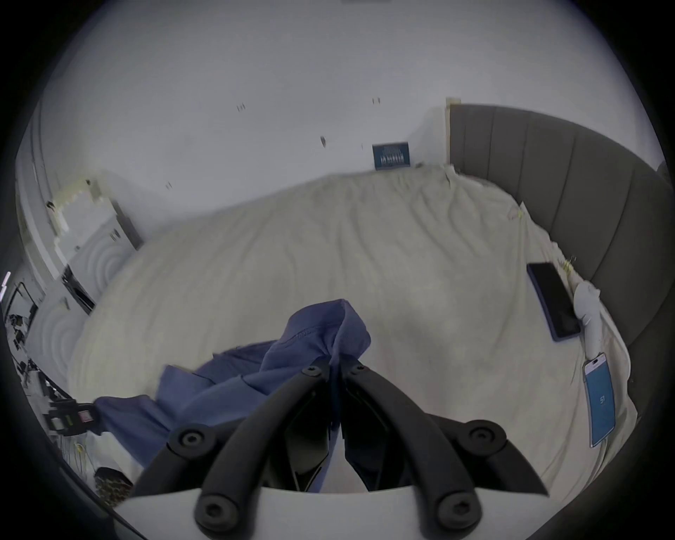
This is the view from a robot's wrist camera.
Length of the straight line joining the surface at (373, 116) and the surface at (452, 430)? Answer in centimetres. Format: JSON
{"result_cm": 102.2}
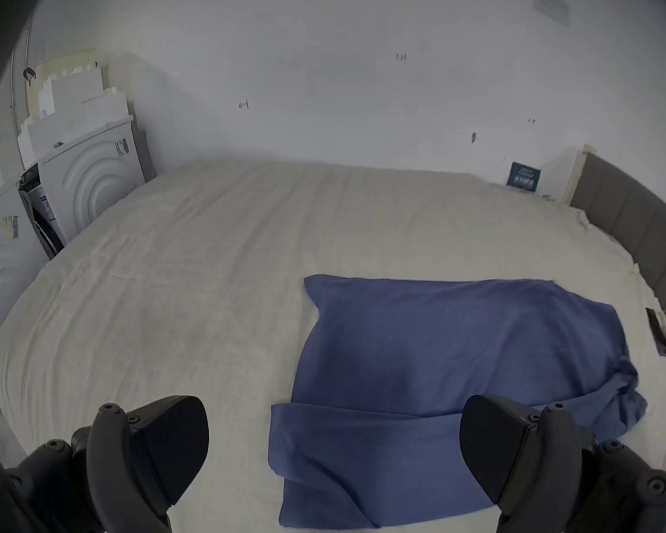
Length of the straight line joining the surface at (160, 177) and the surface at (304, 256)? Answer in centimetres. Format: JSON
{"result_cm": 95.7}
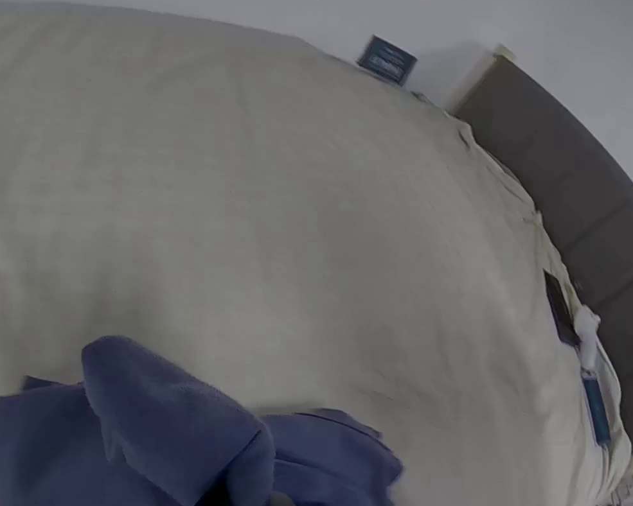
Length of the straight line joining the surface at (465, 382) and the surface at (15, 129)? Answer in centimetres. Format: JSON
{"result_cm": 56.9}
